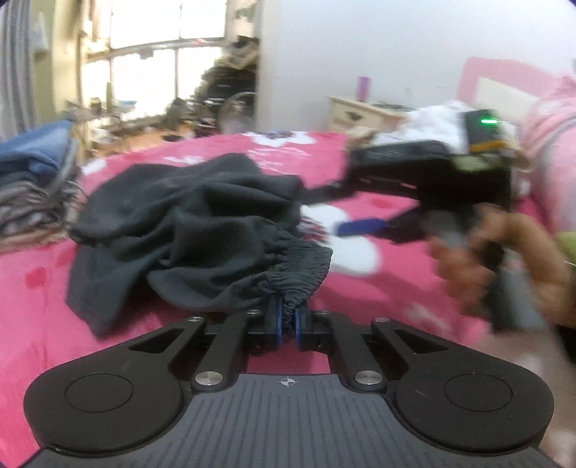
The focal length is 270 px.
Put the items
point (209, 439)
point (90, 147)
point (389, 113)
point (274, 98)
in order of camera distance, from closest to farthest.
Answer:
point (209, 439), point (389, 113), point (274, 98), point (90, 147)

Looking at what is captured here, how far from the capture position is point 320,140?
0.826m

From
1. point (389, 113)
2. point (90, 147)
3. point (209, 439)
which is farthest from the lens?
point (90, 147)

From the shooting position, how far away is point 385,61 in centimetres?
130.7

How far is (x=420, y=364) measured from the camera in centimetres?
6.3

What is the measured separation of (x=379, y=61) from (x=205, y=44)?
2075 mm

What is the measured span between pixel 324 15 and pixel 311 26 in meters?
0.117

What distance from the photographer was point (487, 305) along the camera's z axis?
0.146m

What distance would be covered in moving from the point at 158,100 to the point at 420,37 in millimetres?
2639

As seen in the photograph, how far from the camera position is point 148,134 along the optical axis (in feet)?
7.817

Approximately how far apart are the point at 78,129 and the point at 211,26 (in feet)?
6.226

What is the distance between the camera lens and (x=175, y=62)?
2.310 metres

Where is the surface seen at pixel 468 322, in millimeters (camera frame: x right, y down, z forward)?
(227, 105, 275)

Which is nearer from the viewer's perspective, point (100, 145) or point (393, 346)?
point (393, 346)

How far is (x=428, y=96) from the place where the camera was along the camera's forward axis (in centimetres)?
129.5

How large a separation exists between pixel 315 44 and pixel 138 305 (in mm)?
1711

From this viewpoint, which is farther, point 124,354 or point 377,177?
point 377,177

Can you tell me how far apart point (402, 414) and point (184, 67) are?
3.277 m

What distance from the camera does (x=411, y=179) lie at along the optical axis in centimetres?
18.0

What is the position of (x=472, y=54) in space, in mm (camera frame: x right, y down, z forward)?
(1019, -1026, 955)

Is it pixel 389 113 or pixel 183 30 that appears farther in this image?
pixel 183 30

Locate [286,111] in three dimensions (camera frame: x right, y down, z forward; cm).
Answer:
(-1.6, -82.4, 160.4)

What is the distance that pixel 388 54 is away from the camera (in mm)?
1268
